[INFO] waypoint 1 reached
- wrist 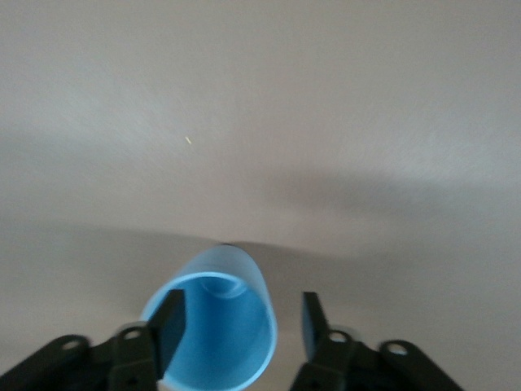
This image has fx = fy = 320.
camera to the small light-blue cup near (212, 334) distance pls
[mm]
240 millimeters

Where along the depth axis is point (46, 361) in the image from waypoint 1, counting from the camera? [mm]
101 millimeters

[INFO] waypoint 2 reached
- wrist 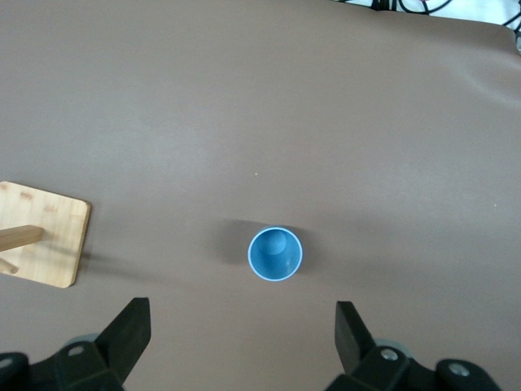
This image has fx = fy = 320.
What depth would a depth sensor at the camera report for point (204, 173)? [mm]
557 millimeters

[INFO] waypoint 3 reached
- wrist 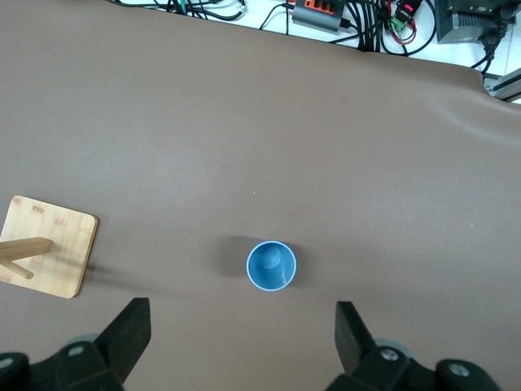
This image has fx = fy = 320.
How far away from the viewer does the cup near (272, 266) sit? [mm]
595 millimeters

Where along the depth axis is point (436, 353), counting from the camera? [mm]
605 millimeters

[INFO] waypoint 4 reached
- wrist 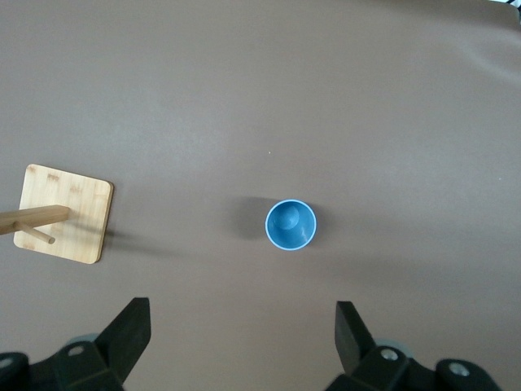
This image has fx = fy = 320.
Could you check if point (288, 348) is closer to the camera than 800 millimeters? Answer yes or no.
yes

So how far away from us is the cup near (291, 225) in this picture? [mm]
587 millimeters

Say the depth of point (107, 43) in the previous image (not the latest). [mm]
607 millimeters

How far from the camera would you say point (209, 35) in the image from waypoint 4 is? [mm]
572 millimeters

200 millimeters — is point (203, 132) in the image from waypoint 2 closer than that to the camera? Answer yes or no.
no

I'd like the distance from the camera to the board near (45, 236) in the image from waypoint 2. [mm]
552 millimeters

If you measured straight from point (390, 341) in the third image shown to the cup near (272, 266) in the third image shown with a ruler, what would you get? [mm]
271 millimeters

